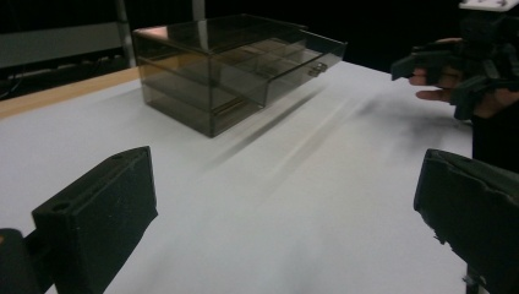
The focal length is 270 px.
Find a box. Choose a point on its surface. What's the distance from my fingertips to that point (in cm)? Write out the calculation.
Where the fingertips would meet: at (283, 162), depth ≈ 11.2 cm
Box: at (220, 64), depth ≈ 27.8 cm
Forward = object depth - fingertip depth = 27.8 - 11.2 = 16.6 cm
Right of the fingertips ≈ -5.0 cm
Down from the fingertips ≈ -9.3 cm
Distance = √(forward² + right² + down²) = √(16.6² + (-5.0)² + (-9.3)²) = 19.7 cm
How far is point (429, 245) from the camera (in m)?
0.23
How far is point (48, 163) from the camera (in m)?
0.27
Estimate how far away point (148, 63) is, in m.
0.34
